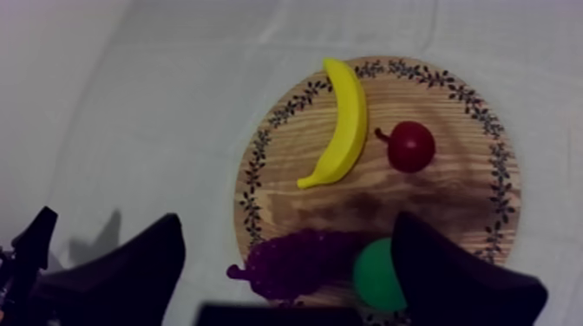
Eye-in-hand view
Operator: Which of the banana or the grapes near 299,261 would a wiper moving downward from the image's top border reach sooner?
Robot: the banana
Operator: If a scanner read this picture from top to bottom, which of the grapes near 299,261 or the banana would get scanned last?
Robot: the grapes
